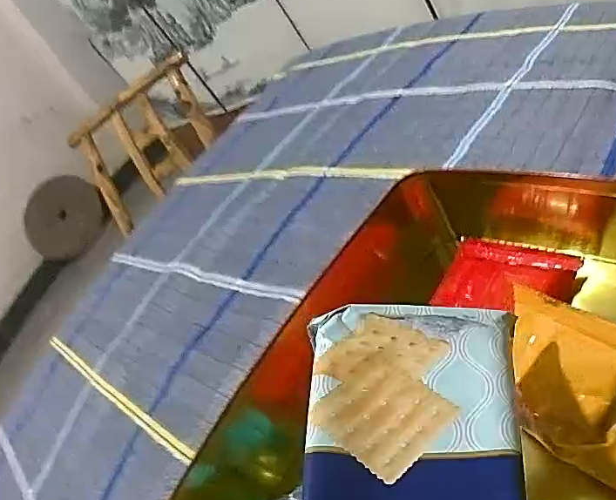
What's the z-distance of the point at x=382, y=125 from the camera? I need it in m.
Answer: Around 0.42m.
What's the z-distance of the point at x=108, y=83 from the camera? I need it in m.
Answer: Around 2.98m.
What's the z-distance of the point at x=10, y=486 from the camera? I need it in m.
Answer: Around 0.38m.
